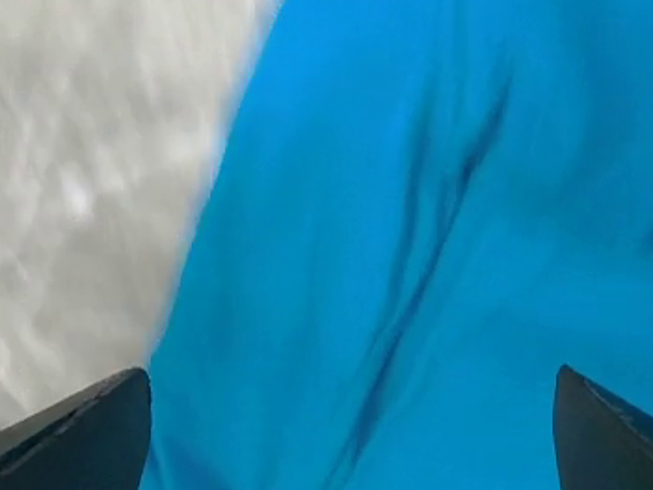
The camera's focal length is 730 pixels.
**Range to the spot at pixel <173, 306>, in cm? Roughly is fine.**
32

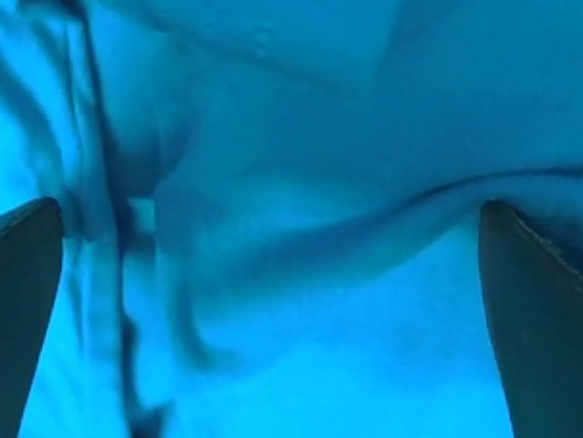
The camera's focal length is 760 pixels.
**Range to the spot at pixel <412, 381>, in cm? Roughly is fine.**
17

